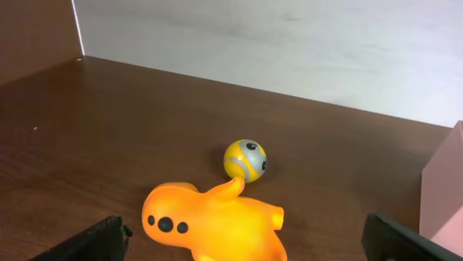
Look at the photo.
If this picture were rotated 90 degrees clockwise, which of the ball or the orange toy animal would be further left? Return JSON.
=> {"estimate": "the orange toy animal"}
If pixel rows were numbered from the bottom of the photo upward, which of the ball or the orange toy animal would sit on a lower-numbered row? Return JSON.
=> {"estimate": "the orange toy animal"}
